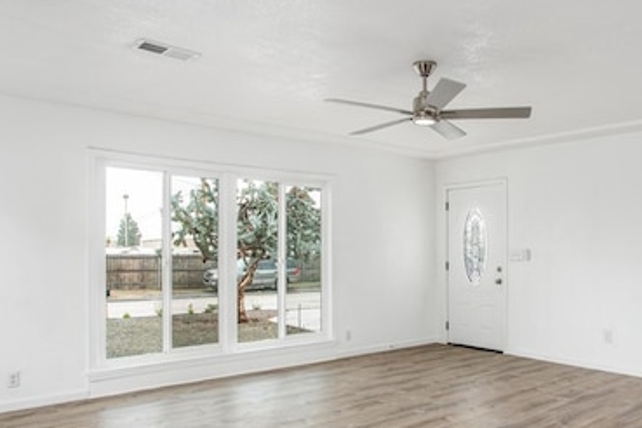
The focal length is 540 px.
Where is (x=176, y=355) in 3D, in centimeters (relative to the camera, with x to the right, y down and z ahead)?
(-142, 145, 569)

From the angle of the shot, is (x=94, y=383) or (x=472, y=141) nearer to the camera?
(x=94, y=383)

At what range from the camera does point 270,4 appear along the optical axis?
3.05 m

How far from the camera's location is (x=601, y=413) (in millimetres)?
4032

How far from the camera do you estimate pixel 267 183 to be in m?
6.46

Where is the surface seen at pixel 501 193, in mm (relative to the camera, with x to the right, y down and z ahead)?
(2355, -261, 6802)

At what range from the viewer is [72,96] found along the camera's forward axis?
508 centimetres

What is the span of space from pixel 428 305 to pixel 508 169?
221 centimetres

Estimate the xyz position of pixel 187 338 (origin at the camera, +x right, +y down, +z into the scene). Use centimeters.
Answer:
(-135, 131, 583)

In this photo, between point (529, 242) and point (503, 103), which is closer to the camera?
point (503, 103)

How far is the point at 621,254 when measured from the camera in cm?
544

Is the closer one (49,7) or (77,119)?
(49,7)

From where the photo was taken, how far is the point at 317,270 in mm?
6681

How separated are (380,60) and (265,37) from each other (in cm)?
77

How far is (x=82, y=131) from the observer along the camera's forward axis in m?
5.37

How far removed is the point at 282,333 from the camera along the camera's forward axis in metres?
6.38

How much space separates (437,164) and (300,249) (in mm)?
2500

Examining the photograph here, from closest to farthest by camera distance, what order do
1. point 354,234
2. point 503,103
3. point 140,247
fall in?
point 503,103 → point 140,247 → point 354,234

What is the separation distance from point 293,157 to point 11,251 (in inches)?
113

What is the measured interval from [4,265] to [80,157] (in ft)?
3.64

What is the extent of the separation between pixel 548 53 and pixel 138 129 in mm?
3855

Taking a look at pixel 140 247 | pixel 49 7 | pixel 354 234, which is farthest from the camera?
pixel 354 234

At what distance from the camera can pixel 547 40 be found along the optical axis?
3.27 metres
